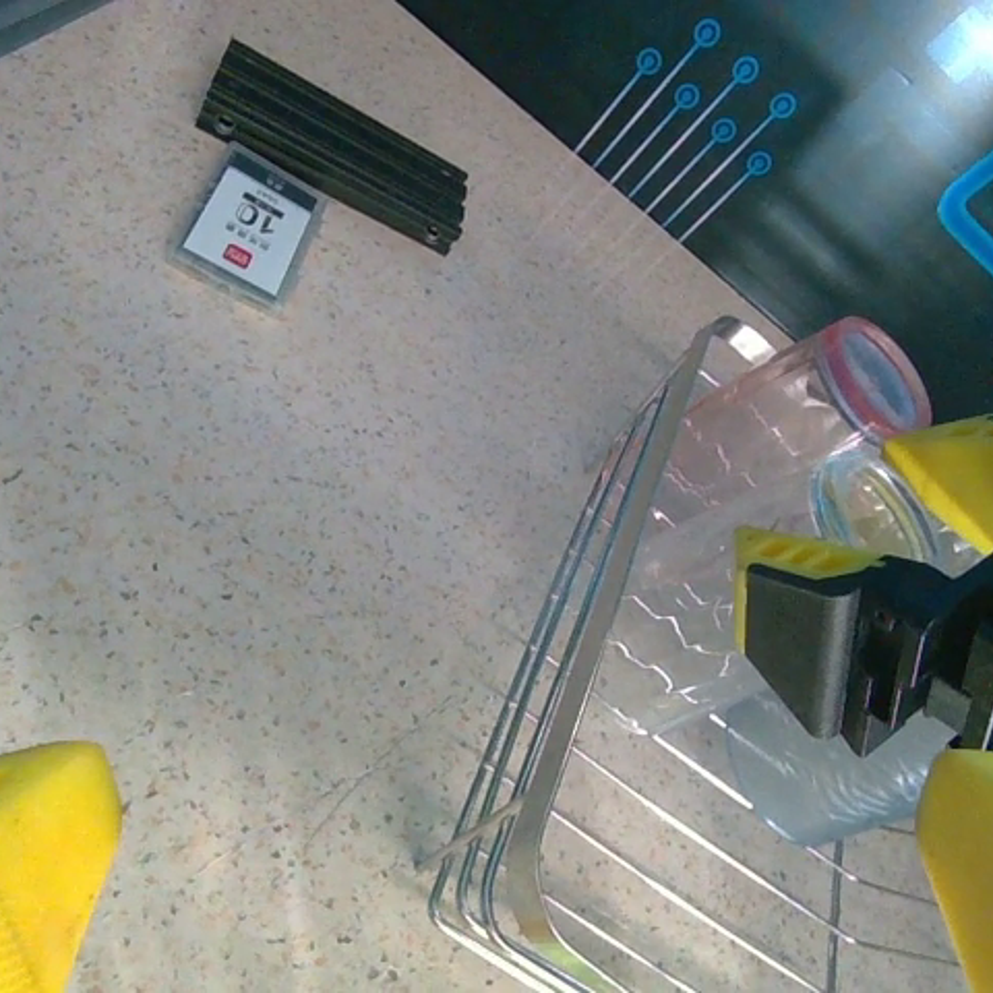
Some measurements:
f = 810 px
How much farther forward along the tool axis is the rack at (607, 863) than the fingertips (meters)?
Estimated 0.173 m.
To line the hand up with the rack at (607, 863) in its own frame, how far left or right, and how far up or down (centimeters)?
To line the gripper up with the rack at (607, 863) in its own frame, it should move 4.1 cm right and 23.0 cm down.
